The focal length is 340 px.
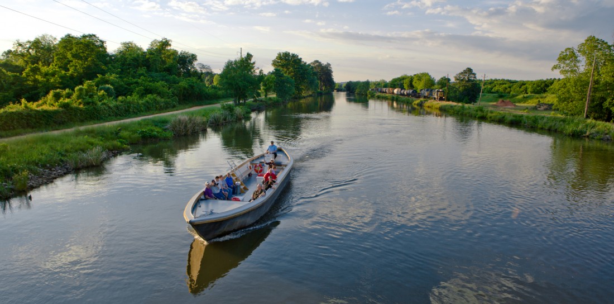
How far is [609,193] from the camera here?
56.5ft

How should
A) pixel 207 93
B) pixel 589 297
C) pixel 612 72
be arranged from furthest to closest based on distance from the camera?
pixel 207 93 → pixel 612 72 → pixel 589 297

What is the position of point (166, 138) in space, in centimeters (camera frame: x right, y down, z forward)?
(-1239, -116, 3020)

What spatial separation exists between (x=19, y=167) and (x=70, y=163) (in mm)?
2865

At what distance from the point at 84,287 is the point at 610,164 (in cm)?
3006

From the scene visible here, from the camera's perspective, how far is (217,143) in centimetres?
2908

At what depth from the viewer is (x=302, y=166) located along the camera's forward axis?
22.0 metres

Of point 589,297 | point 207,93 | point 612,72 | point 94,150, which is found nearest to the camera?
point 589,297

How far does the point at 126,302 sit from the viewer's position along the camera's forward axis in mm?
8688

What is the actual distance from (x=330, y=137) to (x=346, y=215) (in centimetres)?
1952

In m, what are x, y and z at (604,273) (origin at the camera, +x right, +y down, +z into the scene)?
(8.93, 3.64, 10.27)

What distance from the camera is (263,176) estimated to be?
1744 cm

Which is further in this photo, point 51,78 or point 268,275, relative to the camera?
point 51,78

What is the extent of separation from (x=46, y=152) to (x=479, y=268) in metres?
22.0

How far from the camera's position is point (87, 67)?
141ft

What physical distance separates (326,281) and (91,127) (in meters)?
24.1

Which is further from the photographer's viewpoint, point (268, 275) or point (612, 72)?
point (612, 72)

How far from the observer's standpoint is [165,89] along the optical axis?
45.9 m

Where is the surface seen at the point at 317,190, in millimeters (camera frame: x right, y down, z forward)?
(545, 1942, 17125)

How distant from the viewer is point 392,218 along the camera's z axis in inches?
547

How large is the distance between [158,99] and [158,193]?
28.6 m

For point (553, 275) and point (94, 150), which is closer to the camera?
point (553, 275)

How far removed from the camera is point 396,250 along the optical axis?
37.1 feet
